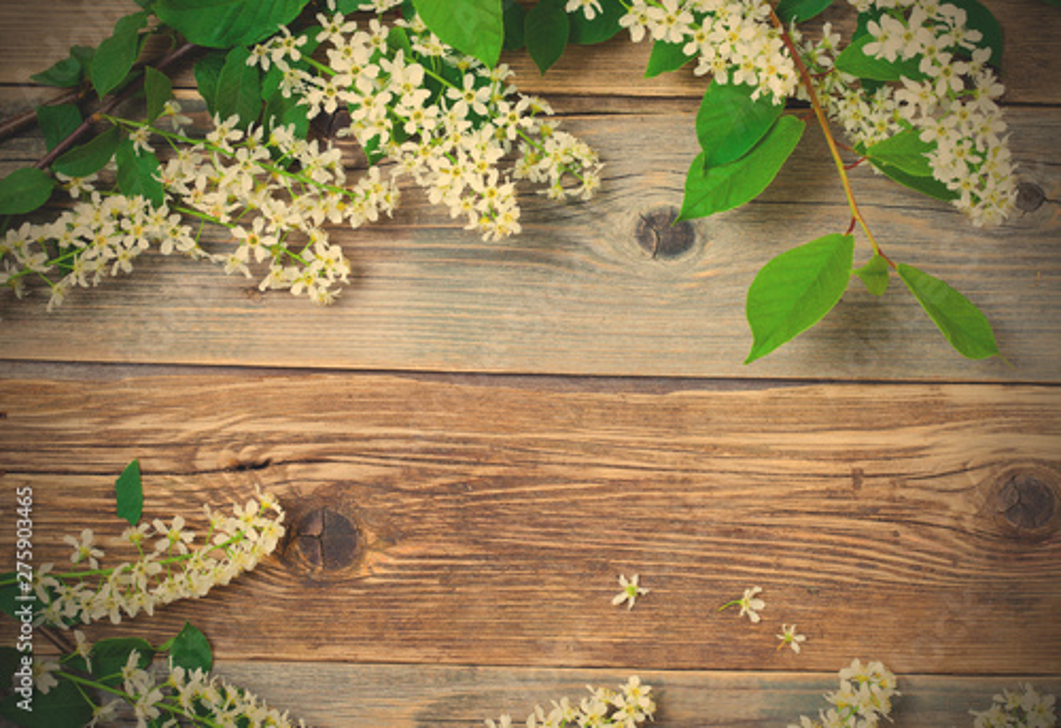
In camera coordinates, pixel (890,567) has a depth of 36.4cm.
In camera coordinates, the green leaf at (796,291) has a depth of 32.0cm.
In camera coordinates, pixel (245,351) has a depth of 36.5cm.
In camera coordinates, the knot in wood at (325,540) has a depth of 36.6cm.
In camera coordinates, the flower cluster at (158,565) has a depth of 35.0cm.
